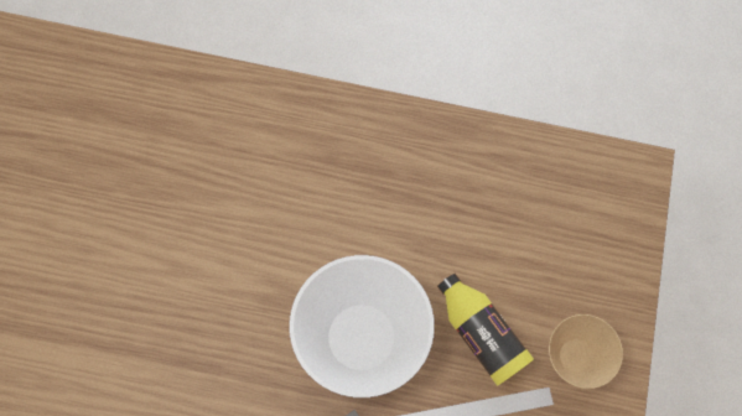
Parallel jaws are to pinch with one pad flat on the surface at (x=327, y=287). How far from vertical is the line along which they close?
66 deg.
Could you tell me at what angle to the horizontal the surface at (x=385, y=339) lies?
0 deg.
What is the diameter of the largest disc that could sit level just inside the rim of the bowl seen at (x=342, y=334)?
16.5 cm.
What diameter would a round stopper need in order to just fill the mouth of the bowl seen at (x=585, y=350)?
9.3 cm.
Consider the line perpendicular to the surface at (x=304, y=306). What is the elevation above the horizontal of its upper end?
23 deg.
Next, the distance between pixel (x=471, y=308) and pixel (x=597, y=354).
18.6 cm.
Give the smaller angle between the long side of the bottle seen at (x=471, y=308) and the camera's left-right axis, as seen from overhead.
55 deg.
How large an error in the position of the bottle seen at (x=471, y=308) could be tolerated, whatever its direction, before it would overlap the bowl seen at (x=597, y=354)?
2.1 cm.
